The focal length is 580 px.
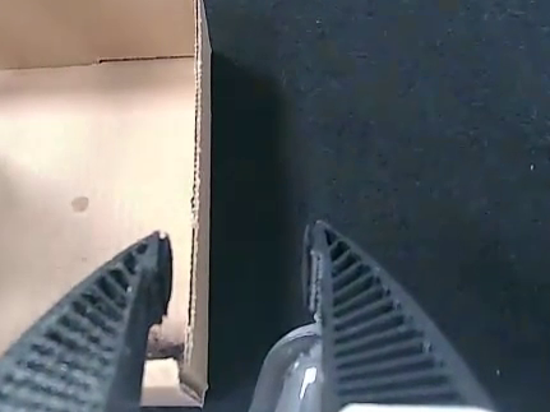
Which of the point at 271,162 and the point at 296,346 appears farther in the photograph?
the point at 271,162

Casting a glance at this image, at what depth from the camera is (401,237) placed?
21.2 centimetres

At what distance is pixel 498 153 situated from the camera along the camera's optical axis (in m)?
0.22

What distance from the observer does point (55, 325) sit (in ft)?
0.32

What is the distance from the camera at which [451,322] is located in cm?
20.0

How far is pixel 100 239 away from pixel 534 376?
15.4 cm

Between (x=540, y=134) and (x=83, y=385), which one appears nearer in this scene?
(x=83, y=385)

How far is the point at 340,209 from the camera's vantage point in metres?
0.22

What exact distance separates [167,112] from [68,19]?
0.182ft

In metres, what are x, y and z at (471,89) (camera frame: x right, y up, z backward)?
(0.077, 0.046, -0.235)

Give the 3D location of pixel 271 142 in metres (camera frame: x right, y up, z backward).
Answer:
(-0.001, 0.025, -0.230)

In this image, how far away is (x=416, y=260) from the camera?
0.684 feet

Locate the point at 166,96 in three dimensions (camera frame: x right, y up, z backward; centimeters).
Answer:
(-4.6, 4.7, -24.2)

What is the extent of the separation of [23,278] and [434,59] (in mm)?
184

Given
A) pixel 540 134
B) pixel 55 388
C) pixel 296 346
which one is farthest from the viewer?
pixel 540 134

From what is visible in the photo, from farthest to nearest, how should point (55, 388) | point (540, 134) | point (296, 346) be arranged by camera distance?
point (540, 134)
point (296, 346)
point (55, 388)

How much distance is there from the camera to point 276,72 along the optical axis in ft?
0.80

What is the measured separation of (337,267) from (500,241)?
4.42 inches

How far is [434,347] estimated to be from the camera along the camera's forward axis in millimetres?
98

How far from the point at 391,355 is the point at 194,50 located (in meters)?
0.18

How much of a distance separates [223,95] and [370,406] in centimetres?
17.6

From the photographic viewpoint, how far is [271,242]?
0.699 ft

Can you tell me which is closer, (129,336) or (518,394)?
(129,336)
